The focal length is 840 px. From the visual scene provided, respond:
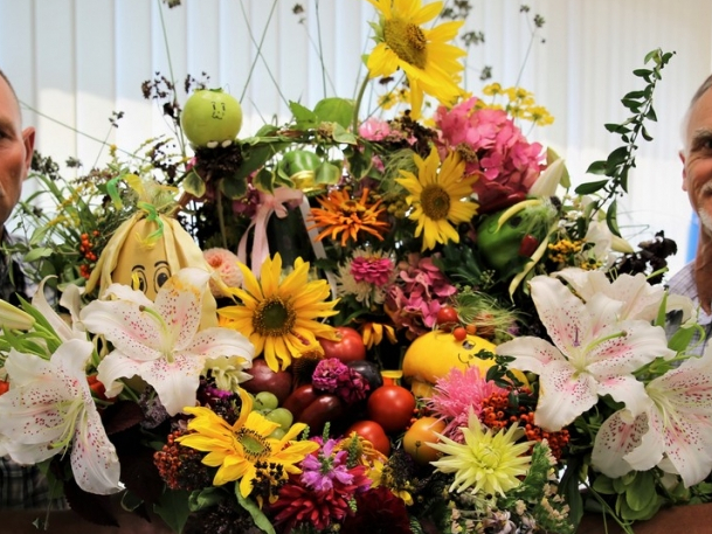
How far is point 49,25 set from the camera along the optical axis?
2.51 metres

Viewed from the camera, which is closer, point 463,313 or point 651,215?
point 463,313

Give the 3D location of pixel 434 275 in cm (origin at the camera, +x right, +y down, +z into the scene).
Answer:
(10, 1, 107)

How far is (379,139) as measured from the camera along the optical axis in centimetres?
113

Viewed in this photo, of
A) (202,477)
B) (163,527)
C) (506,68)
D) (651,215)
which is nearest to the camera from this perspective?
(202,477)

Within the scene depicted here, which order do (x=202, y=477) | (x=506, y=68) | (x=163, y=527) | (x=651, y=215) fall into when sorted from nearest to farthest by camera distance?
(x=202, y=477) < (x=163, y=527) < (x=506, y=68) < (x=651, y=215)

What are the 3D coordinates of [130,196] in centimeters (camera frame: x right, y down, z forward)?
(-29, -9, 109)

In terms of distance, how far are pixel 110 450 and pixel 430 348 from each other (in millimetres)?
383

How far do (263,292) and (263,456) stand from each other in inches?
8.0

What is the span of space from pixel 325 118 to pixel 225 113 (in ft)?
0.48

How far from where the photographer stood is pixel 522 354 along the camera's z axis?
89 centimetres

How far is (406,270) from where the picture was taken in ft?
3.54

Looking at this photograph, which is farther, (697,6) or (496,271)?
(697,6)

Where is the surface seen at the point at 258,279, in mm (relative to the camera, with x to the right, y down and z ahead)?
(-116, 16, 999)

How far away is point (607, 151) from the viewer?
14.0 ft

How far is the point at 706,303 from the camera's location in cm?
150

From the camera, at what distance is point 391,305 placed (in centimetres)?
107

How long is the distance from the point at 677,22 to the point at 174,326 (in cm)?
469

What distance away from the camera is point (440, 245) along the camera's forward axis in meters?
1.13

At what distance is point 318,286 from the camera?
946 mm

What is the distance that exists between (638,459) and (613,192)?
1.21 ft

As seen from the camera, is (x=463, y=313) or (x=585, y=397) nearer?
(x=585, y=397)

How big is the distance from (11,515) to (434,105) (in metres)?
0.88
